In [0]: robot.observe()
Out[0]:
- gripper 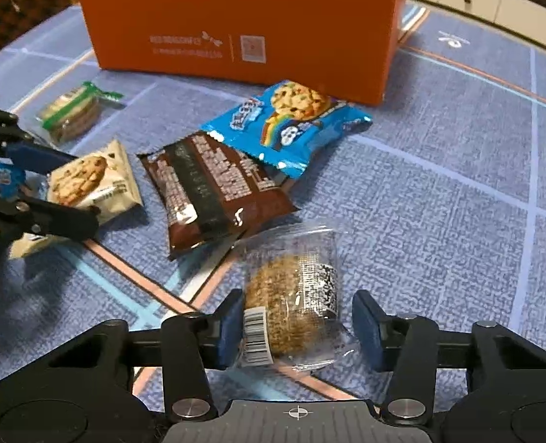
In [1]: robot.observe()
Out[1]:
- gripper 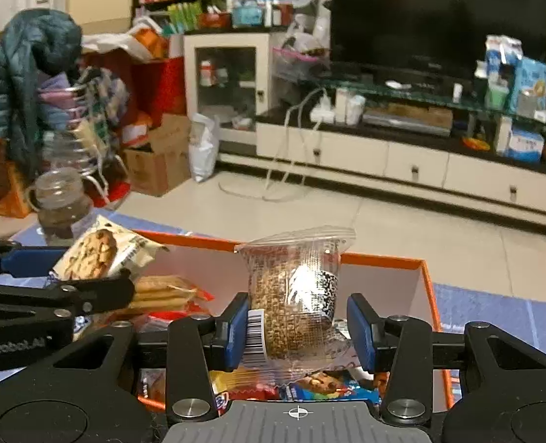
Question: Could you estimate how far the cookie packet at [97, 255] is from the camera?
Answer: 19.4 cm

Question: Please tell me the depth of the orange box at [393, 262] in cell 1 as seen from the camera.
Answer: 29.1 cm

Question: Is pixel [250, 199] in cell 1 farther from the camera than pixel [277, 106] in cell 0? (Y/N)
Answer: Y

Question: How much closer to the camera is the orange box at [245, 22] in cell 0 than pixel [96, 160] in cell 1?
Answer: 114.2 cm

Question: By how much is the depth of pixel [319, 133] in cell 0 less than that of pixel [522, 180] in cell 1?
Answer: 93.6 cm

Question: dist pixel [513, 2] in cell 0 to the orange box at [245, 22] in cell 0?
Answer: 132.0 cm

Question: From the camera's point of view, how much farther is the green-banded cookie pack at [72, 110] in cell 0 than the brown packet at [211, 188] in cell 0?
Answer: 6.5 cm

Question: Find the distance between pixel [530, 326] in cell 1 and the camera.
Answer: 33.3 cm

